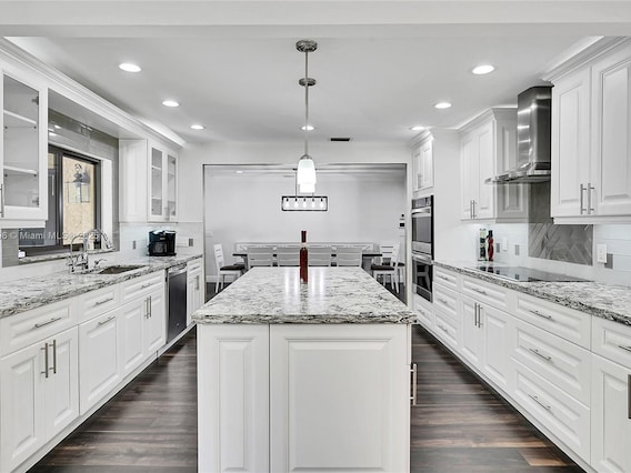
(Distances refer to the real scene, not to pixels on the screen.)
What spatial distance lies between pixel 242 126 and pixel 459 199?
257 cm

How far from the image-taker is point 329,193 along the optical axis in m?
9.76

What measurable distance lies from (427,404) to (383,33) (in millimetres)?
2389

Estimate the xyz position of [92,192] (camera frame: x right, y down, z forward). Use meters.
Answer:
(-2.17, -0.43, 3.95)

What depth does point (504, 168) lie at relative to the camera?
147 inches

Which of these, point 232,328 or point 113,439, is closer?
point 232,328

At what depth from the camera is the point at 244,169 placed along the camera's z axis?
27.8ft

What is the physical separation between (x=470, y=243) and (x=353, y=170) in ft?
14.4

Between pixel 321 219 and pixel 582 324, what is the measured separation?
25.8ft

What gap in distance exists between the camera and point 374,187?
32.1 feet

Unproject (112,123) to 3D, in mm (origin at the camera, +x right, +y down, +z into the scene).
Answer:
(-1789, -994, 3577)

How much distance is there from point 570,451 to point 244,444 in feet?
5.68

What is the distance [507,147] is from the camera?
12.2 feet

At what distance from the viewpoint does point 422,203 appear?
16.3 feet

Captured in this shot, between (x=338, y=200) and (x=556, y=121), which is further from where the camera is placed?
(x=338, y=200)

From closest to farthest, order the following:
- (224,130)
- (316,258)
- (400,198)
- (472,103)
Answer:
(472,103)
(224,130)
(316,258)
(400,198)

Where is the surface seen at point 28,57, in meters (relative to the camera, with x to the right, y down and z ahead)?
(-1.64, -1.03, 2.31)

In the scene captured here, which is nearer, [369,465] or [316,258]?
[369,465]

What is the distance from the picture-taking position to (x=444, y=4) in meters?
1.87

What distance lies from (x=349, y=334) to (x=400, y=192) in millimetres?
8296

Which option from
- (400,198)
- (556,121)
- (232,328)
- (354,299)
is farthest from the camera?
(400,198)

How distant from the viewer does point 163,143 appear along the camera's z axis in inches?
188

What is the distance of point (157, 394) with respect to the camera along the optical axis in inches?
120
